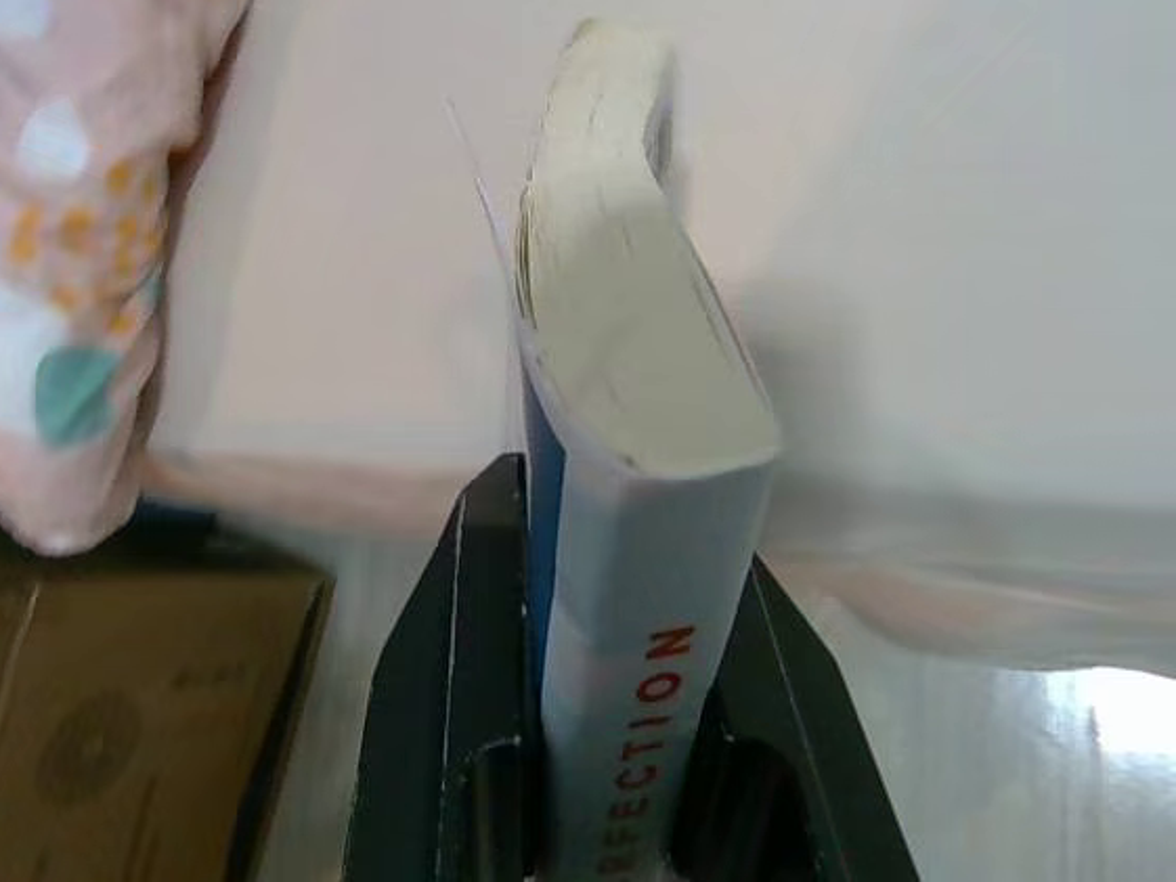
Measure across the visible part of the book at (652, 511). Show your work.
True size ≈ 8.3 cm
Endpoints: (632, 28), (666, 836)
Size in pixels = √((666 − 632)² + (836 − 28)²) = 809 px
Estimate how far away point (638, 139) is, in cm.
8.2
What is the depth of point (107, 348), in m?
0.41
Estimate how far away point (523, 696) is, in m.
0.07
